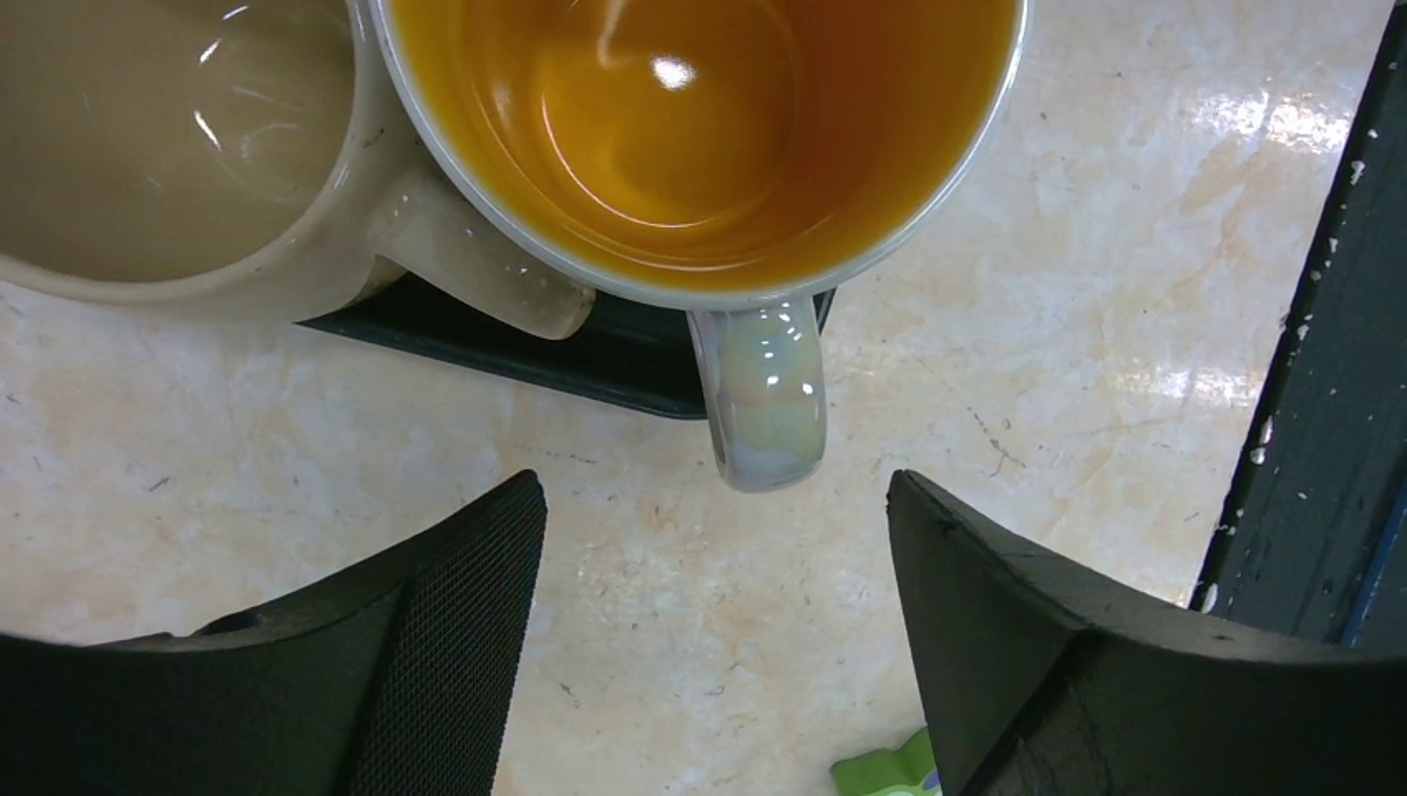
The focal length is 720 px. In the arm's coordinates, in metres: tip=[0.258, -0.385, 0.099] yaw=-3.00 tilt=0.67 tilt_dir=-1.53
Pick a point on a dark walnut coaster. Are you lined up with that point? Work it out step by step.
Dark walnut coaster: pixel (623, 364)
Spot straight below the gripper: (696, 411)
Gap right in the image ~ -0.023 m
Gap up in the image ~ 0.015 m
Image right, in the arm's axes = (cos(yaw), sin(yaw)) = (cos(-3.00), sin(-3.00)) = (-0.990, -0.141)
Image up, in the arm's axes = (-sin(yaw), cos(yaw)) = (0.141, -0.990)
Move = gap right * image right + gap up * image up = -0.023 * (-0.990, -0.141) + 0.015 * (0.141, -0.990) = (0.025, -0.012) m
Target = tip + move = (0.258, -0.385) + (0.025, -0.012) = (0.283, -0.397) m
Length of the move = sqrt(0.025**2 + (-0.012)**2) = 0.028 m
Lined up (within 0.02 m)? 0.028 >= 0.02, so no
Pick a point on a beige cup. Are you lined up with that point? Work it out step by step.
Beige cup: pixel (221, 178)
Spot straight below the gripper: (696, 411)
Gap right in the image ~ -0.131 m
Gap up in the image ~ 0.069 m
Image right, in the arm's axes = (cos(yaw), sin(yaw)) = (cos(-3.00), sin(-3.00)) = (-0.990, -0.141)
Image up, in the arm's axes = (-sin(yaw), cos(yaw)) = (0.141, -0.990)
Move = gap right * image right + gap up * image up = -0.131 * (-0.990, -0.141) + 0.069 * (0.141, -0.990) = (0.139, -0.050) m
Target = tip + move = (0.258, -0.385) + (0.139, -0.050) = (0.397, -0.435) m
Length of the move = sqrt(0.139**2 + (-0.050)**2) = 0.148 m
Lined up (within 0.02 m)? 0.148 >= 0.02, so no
